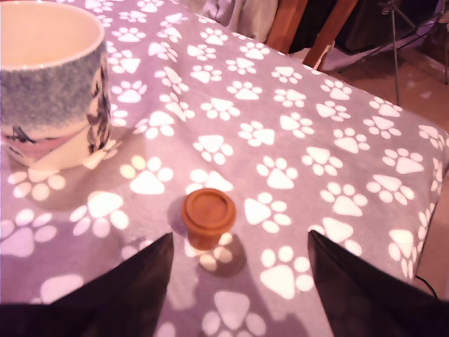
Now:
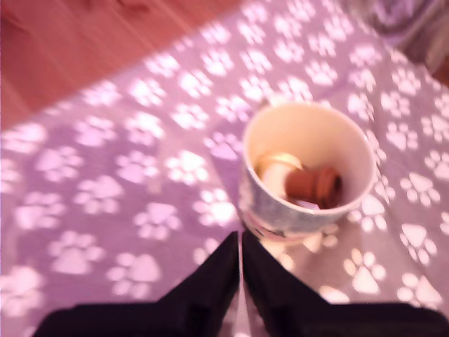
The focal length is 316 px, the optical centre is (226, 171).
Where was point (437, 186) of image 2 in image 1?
[237, 105]
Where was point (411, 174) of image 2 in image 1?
[212, 99]
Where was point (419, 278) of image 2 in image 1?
[209, 172]
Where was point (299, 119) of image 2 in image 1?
[40, 22]
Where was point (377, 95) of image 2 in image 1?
[183, 46]
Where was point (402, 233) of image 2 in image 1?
[197, 142]
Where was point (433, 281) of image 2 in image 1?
[225, 175]
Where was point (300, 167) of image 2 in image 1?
hidden
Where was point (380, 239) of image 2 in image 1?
[166, 144]
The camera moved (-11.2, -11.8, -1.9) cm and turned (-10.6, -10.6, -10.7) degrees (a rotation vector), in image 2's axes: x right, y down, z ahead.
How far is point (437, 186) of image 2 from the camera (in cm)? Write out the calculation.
In image 1: (237, 105)
Lens distortion: small
Without the rotation = (237, 105) rotated by (10.6, 10.6, 10.7) degrees = (318, 47)
Shift in y = 47 - 186 = -139 px
Pixels from centre = 47 - 171 = -124 px
Depth = (focal length * move down - pixels from centre * move ahead) / shift = (316 * (-11.8) - (-124) * (-1.9)) / (-139) = (-3728.8 - 235.6) / (-139) = -3964.4 / (-139) = 28.5 cm
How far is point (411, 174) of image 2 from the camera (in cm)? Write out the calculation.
In image 1: (212, 99)
Lens distortion: small
Without the rotation = (212, 99) rotated by (10.6, 10.6, 10.7) degrees = (292, 37)
Shift in y = 37 - 174 = -137 px
Pixels from centre = 37 - 171 = -134 px
Depth = (focal length * move down - pixels from centre * move ahead) / shift = (316 * (-11.8) - (-134) * (-1.9)) / (-137) = (-3728.8 - 254.6) / (-137) = -3983.4 / (-137) = 29.1 cm
